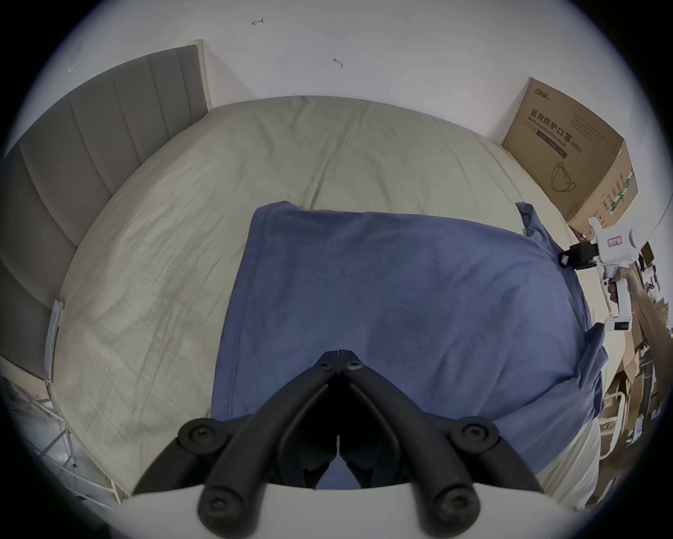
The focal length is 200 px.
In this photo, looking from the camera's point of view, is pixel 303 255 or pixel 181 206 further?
pixel 181 206

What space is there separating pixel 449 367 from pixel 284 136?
472mm

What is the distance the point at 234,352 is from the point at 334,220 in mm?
171

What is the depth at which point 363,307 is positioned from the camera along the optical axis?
0.565 ft

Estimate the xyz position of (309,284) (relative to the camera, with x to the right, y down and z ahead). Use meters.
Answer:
(-0.025, 0.013, 0.181)

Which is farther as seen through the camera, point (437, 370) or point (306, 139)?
point (306, 139)

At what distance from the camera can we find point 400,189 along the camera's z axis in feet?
0.900

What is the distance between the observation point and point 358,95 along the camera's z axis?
632 millimetres

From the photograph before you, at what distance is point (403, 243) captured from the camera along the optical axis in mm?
217

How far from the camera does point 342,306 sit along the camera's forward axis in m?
0.172

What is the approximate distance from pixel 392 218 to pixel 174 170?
1.410 ft

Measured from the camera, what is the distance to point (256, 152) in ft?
1.016

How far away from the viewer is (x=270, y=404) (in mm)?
61

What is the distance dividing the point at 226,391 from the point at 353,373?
115mm

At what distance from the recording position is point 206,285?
6.78 inches

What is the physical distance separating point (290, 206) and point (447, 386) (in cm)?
25.5

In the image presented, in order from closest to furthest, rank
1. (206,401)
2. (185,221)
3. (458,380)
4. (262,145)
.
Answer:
(206,401) → (458,380) → (185,221) → (262,145)

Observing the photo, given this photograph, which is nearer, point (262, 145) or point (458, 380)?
point (458, 380)

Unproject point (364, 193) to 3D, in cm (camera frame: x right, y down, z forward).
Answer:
(3.9, -10.7, 26.1)

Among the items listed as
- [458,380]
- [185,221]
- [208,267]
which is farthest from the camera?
[185,221]

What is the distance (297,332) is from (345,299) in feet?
0.166

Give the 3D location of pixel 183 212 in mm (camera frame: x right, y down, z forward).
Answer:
(-219, -83, 223)

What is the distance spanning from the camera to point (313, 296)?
0.577 feet
